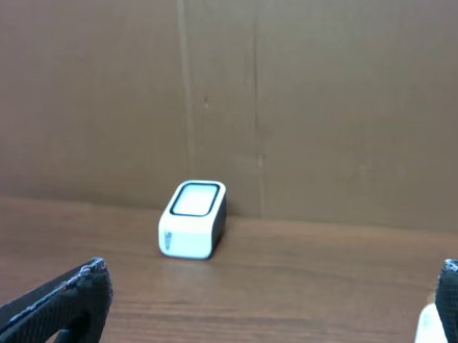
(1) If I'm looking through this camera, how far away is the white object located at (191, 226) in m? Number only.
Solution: 0.537
